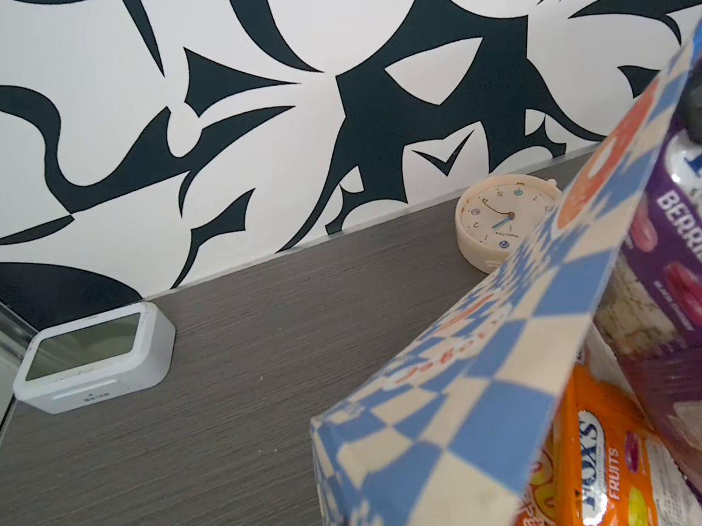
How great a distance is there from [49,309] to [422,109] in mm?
536

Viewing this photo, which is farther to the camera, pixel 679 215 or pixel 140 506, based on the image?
pixel 140 506

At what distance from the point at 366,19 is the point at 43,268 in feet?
1.541

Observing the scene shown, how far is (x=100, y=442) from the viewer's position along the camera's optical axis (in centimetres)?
42.5

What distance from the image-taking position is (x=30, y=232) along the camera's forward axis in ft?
1.619

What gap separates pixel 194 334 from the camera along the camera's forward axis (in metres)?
0.484

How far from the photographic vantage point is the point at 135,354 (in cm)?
42.6

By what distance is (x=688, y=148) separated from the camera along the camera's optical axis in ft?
0.319

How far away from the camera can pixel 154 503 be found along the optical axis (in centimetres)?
37.3

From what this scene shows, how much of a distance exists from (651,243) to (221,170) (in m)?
0.457

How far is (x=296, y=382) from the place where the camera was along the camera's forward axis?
41.1cm

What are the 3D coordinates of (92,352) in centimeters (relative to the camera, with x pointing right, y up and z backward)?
(-26.0, -8.4, -44.1)

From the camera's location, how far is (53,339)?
0.460 metres

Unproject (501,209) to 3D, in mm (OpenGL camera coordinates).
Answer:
(176, 59, -453)

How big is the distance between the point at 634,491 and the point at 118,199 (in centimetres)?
52.8

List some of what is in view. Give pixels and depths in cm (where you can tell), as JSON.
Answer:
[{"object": "checked band", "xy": [450, 399]}, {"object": "round cream clock", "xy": [505, 220], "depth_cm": 44.1}]

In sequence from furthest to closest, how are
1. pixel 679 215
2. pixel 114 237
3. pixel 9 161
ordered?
pixel 114 237, pixel 9 161, pixel 679 215

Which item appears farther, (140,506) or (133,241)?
(133,241)
